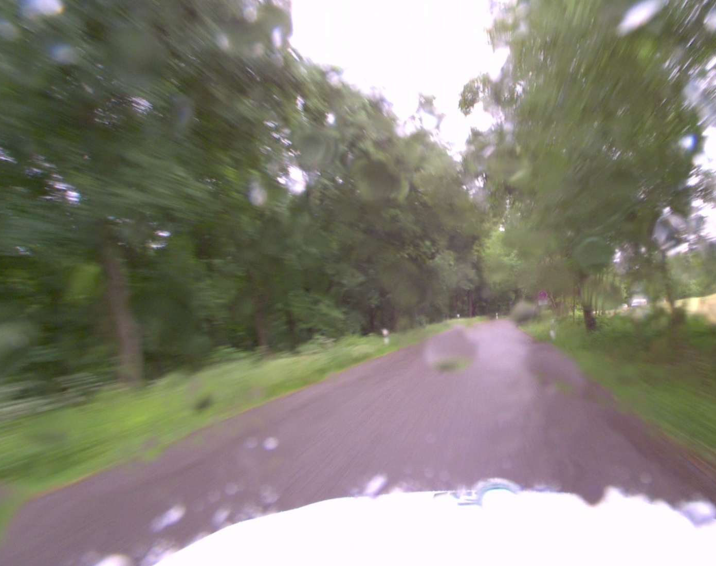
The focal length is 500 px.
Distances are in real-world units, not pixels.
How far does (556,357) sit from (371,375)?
5.75 meters

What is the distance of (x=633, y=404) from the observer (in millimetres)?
6996

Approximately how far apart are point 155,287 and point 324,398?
1076cm

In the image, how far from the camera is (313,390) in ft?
34.5

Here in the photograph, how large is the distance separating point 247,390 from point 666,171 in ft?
29.0

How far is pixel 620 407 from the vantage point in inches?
263

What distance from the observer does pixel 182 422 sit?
322 inches

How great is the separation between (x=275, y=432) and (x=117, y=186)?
329 inches

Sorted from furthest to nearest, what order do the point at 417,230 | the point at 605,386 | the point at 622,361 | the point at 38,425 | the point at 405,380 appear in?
the point at 417,230, the point at 622,361, the point at 405,380, the point at 605,386, the point at 38,425

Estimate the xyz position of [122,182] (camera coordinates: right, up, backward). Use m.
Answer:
(-5.09, 2.21, -12.81)

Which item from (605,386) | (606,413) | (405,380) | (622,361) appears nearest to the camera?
(606,413)

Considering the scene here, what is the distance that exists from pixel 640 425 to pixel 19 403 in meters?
7.66

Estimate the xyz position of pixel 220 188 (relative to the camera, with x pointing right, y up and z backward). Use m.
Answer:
(-4.00, 2.86, -16.86)

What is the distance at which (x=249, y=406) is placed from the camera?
371 inches

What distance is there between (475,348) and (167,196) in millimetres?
10986

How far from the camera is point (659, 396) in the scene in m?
7.23

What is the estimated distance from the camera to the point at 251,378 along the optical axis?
430 inches

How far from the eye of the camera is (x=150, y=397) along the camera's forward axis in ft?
33.0

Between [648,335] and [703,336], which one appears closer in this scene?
[703,336]

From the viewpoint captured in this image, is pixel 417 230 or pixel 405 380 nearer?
pixel 405 380

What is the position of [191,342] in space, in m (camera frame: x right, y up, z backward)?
(-5.29, -1.99, -18.23)

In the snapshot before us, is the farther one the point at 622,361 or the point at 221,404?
the point at 622,361

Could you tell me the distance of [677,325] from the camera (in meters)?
12.1
